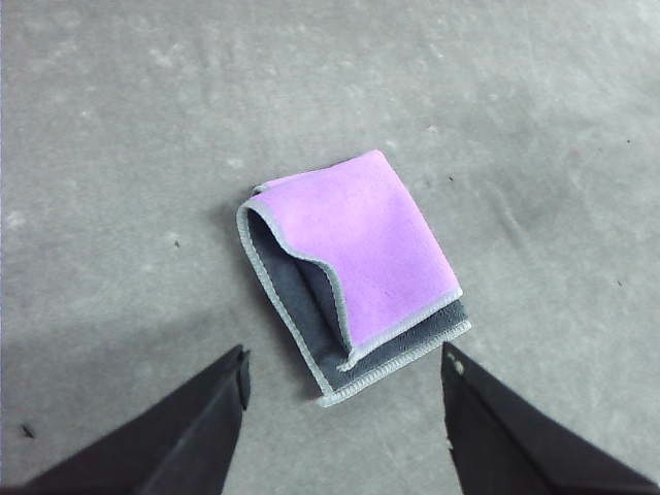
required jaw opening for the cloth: 0.114 metres.
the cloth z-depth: 0.281 metres.
